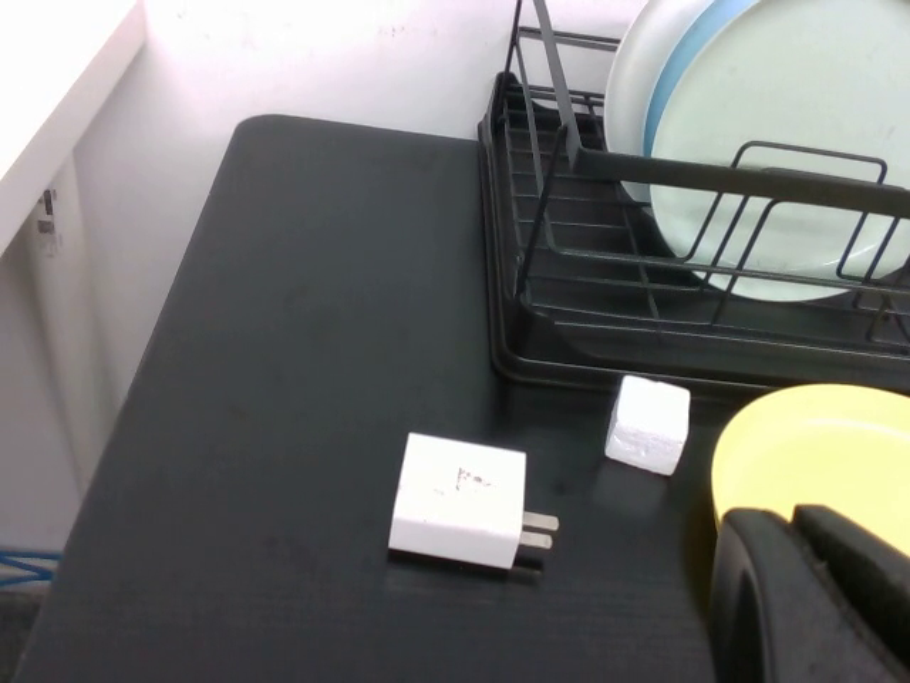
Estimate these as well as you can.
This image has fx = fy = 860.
Between the rack near [592, 299] and the white charger near [459, 501], which is nearer the lens? Return JSON. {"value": "white charger"}
What's the biggest dimension of the white charger near [459, 501], in millimetres? Roughly is fine. Return JSON. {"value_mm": 73}
how wide the white charger near [459, 501] is, in millimetres? Roughly is fine. Return JSON. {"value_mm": 51}
Estimate the camera's range to the plate near [819, 444]. Answer in millimetres. Roughly is fine. Return JSON. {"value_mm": 453}
